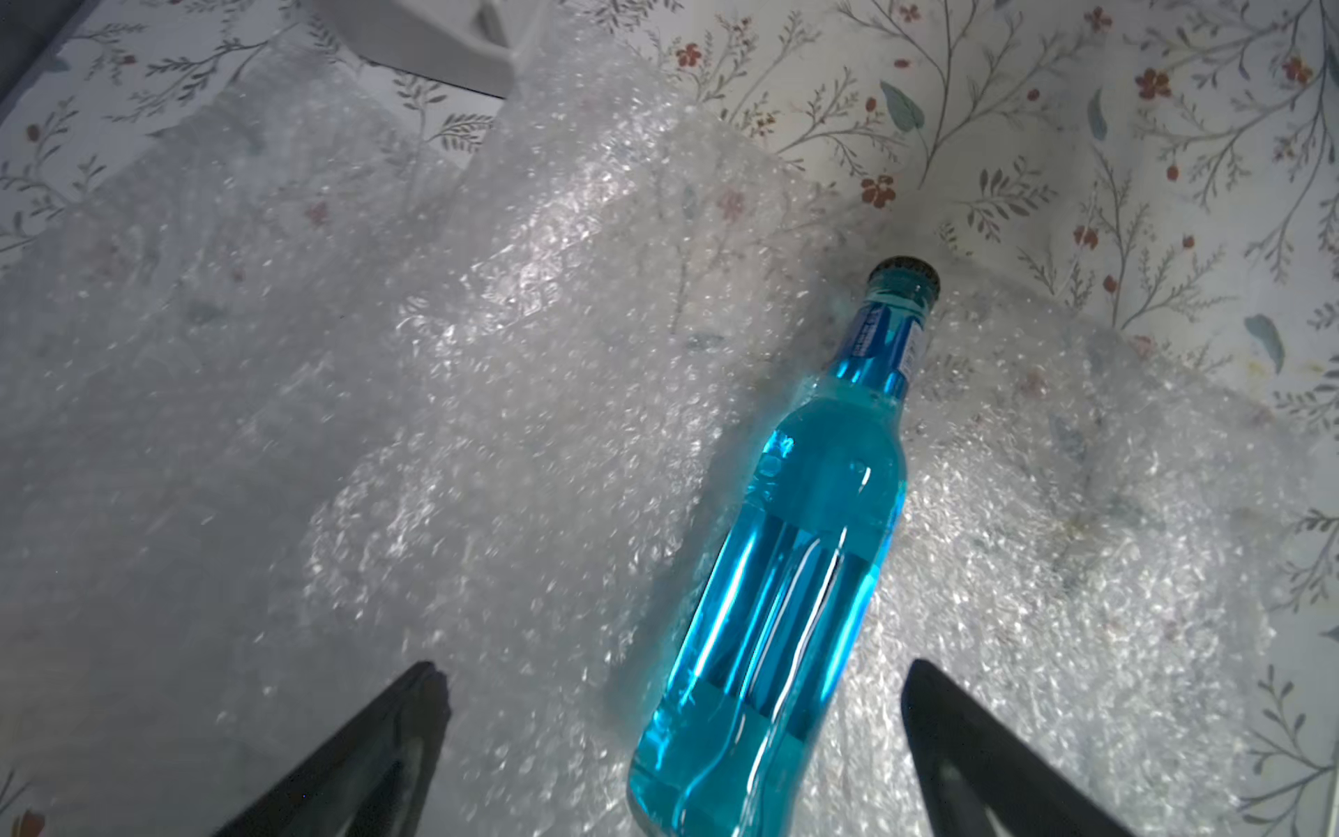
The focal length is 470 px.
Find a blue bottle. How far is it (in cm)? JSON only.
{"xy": [727, 742], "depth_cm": 14.4}
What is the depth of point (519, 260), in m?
0.23
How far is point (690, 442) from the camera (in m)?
0.21
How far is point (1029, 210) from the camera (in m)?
0.24
